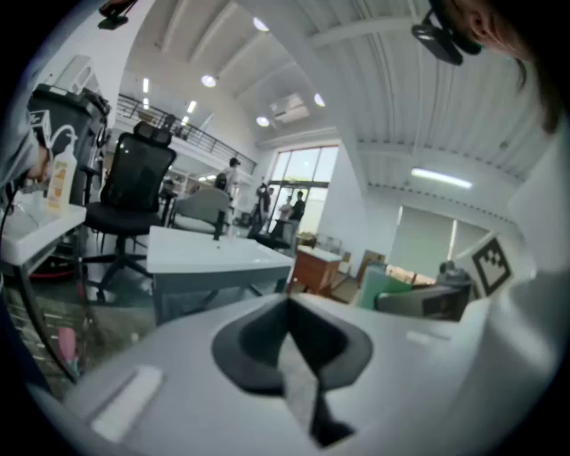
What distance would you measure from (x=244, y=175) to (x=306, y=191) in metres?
3.109

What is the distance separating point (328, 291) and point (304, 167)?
16.481ft

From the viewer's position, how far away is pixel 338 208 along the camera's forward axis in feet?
13.885

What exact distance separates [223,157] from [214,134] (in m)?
1.051

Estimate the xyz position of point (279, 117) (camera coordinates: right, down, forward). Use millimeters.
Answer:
(-250, -4364, 4375)

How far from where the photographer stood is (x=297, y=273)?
157.6 centimetres

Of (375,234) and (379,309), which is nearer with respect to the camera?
(379,309)

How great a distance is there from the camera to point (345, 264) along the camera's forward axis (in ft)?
11.960

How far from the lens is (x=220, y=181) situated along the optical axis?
7.146 ft

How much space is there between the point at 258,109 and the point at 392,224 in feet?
21.999

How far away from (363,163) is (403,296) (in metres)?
3.382

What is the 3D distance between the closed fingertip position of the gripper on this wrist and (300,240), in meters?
4.057

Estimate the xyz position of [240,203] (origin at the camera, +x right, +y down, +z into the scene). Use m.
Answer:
(-1.934, -1.069, 5.594)

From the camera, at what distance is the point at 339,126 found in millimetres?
1663

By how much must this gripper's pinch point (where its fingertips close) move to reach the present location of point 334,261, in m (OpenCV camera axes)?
(0.566, 0.339, 1.390)

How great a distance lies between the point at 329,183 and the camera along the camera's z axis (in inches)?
176.98

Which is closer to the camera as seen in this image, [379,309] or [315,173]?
[379,309]

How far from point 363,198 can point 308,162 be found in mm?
2797

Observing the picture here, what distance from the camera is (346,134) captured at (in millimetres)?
1791

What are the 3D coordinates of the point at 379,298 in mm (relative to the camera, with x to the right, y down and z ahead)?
(112, 84, 129)

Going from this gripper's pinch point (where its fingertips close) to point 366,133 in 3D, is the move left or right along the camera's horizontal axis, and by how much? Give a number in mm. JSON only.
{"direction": "right", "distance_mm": 1400}

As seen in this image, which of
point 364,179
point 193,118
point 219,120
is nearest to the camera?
point 364,179

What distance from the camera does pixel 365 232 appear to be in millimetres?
3696

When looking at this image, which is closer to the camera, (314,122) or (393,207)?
(393,207)

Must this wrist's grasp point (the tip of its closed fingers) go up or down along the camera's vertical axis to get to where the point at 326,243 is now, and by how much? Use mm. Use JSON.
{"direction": "down", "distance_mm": 440}

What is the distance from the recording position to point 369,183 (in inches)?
144.14

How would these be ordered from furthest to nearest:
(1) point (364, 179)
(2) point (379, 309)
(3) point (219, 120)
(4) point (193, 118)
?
(3) point (219, 120)
(4) point (193, 118)
(1) point (364, 179)
(2) point (379, 309)
